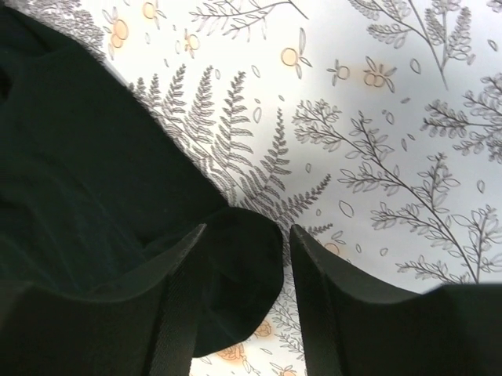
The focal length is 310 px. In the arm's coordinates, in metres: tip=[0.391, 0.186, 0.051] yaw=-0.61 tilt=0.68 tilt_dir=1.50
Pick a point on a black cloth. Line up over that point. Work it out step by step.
Black cloth: pixel (96, 184)
Where the gripper would land: (272, 206)
Offset right in the image ≈ -0.125 m
Offset up in the image ≈ 0.003 m
Image right, in the arm's axes = (cos(yaw), sin(yaw)) = (cos(-0.61), sin(-0.61)) = (0.820, -0.573)
Image up, in the arm's axes = (-sin(yaw), cos(yaw)) = (0.573, 0.820)
Move = offset right × image right + offset up × image up = -0.125 × (0.820, -0.573) + 0.003 × (0.573, 0.820) = (-0.101, 0.074) m
Target = tip + move = (0.391, 0.186) + (-0.101, 0.074) = (0.290, 0.260) m
Distance to move = √((-0.101)² + 0.074²) = 0.125 m
Lined up before the move (within 0.02 m)? 0.125 ≥ 0.02, so no
